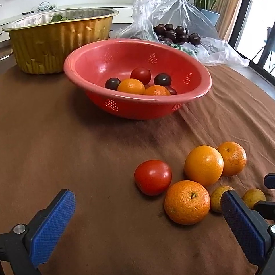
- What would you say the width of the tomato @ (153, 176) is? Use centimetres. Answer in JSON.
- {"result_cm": 3.3}
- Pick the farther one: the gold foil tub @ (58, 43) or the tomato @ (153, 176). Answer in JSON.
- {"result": "gold foil tub"}
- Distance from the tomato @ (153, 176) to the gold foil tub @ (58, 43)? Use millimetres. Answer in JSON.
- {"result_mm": 249}
